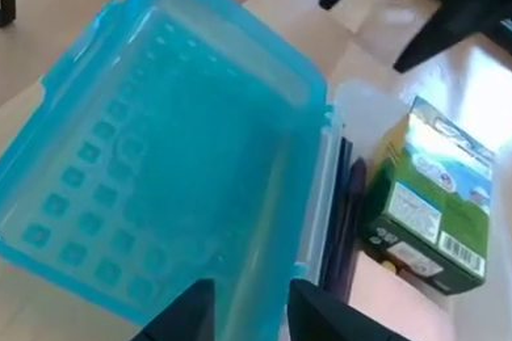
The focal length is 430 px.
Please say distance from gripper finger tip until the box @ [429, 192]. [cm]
About 19.1cm
